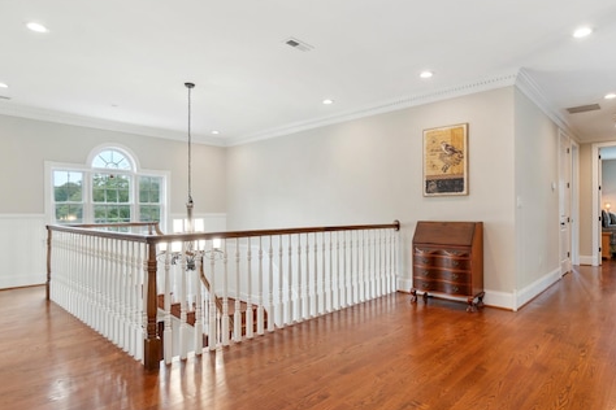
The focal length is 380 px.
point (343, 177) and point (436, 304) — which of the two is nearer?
point (436, 304)

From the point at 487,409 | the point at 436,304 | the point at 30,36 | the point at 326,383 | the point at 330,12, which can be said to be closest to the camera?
the point at 487,409

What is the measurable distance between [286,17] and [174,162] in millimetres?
5014

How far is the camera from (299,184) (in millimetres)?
6380

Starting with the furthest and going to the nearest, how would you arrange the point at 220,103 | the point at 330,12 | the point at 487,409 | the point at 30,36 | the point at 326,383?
the point at 220,103 > the point at 30,36 > the point at 330,12 > the point at 326,383 > the point at 487,409

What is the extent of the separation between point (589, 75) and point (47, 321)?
6.23m

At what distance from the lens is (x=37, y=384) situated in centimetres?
244

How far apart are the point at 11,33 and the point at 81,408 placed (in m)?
3.09

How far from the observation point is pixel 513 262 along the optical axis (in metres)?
3.98

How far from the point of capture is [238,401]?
2122mm

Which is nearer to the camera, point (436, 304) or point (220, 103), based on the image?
point (436, 304)

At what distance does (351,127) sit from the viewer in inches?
221

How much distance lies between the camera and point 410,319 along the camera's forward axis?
3.64 m

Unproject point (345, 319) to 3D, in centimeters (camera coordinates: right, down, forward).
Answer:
(38, 115, 371)

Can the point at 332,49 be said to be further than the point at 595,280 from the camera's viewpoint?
No

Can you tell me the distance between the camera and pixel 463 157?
434cm

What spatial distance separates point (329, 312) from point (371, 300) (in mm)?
714

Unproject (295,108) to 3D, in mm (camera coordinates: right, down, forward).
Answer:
(-163, -1404, 5526)

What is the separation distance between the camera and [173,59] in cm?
380

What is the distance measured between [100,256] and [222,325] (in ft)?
4.41

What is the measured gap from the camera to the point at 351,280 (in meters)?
4.28

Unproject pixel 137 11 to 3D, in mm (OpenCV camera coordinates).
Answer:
(-1256, -1437, 2911)

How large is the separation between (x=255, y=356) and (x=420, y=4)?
112 inches
